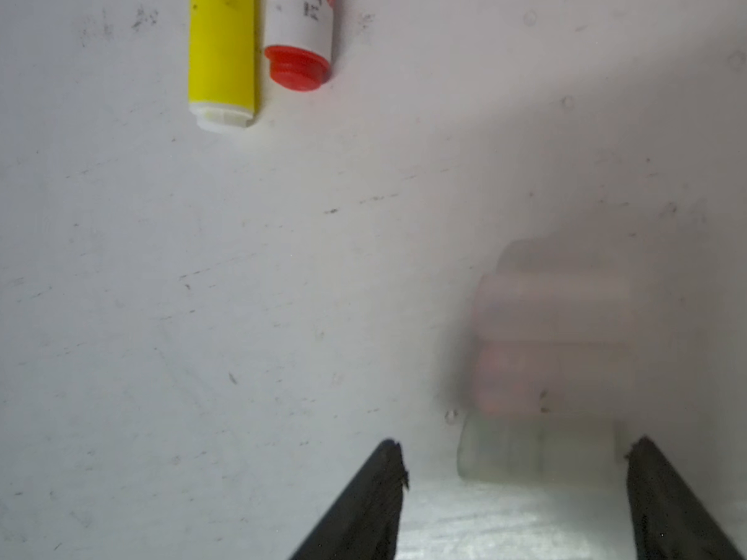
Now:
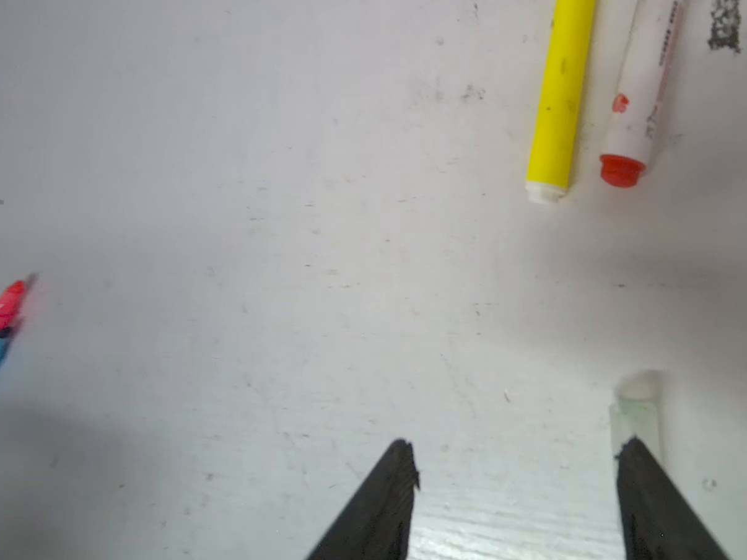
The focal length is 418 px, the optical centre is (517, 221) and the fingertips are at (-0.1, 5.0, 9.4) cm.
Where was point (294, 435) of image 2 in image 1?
[5, 497]
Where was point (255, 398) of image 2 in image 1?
out of view
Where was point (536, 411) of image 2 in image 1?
[266, 385]
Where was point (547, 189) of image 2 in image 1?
[217, 110]
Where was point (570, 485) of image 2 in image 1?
[314, 463]
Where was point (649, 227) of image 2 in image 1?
[348, 131]
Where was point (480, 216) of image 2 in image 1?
[171, 167]
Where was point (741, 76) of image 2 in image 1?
out of view
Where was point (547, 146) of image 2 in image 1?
[205, 54]
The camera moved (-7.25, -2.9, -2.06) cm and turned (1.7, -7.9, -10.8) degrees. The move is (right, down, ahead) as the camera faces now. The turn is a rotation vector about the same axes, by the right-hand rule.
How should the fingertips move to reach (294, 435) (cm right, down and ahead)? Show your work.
In image 1: (5, 497)
Lens distortion: small
With the camera's turn undone = (5, 497) rotated by (-1.7, 7.9, 10.8) degrees = (87, 390)
Shift in x = 87 - 294 = -207 px
Pixels from centre = 87 - 517 = -430 px
Depth = (focal length · move right - pixels from centre · move ahead) / shift = (418 · (-7.25) - (-430) · (-2.06)) / (-207) = (-3030.5 - 885.8) / (-207) = -3916.3 / (-207) = 18.9 cm
Right of the camera ≈ -10.1 cm
Down from the camera ≈ 9.1 cm
Offset = (right, down, depth) - fingertips = (-10.1, 9.1, 18.9) - (-0.1, 5.0, 9.4) = (-10.0, 4.1, 9.5) cm
Is that point where the fingertips would close? no
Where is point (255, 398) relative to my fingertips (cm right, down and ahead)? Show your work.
In image 1: out of view, so can't triangulate
Depth by eye ≈ 20.2 cm
Right of the camera ≈ -12.7 cm
Down from the camera ≈ 8.0 cm
Offset = (right, down, depth) - fingertips = (-12.7, 8.0, 20.2) - (-0.1, 5.0, 9.4) = (-12.6, 3.0, 10.8) cm
Is that point where the fingertips would close? no
